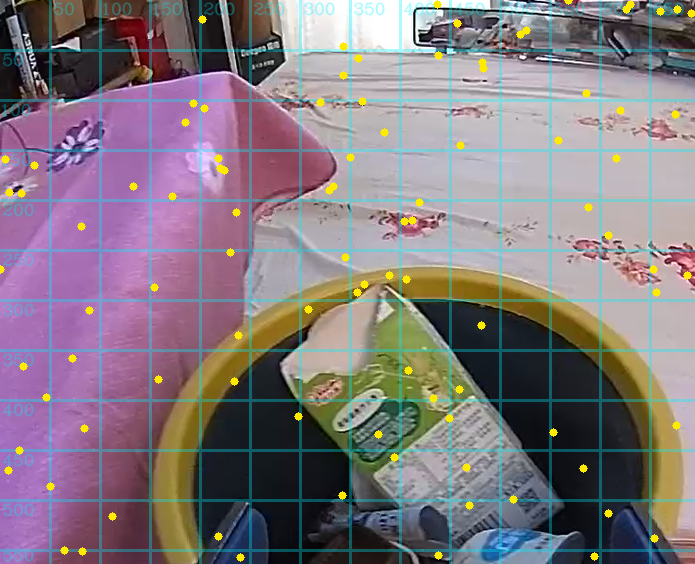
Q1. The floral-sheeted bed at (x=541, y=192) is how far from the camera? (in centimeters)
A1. 130.6 cm.

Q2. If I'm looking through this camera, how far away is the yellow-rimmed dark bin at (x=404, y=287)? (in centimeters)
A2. 32.8 cm.

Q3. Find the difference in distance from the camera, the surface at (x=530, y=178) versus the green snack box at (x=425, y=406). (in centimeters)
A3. 105.4 cm.

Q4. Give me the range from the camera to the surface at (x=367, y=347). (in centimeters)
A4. 31.0 cm.

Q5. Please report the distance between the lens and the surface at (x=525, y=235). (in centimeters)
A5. 117.1 cm.

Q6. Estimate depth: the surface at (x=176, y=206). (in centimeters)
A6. 33.9 cm.

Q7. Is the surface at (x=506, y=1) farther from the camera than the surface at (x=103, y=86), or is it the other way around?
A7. The surface at (x=506, y=1).

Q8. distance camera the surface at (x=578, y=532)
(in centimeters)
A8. 28.4 cm.

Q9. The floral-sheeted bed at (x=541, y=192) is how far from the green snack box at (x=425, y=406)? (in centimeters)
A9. 110.6 cm.

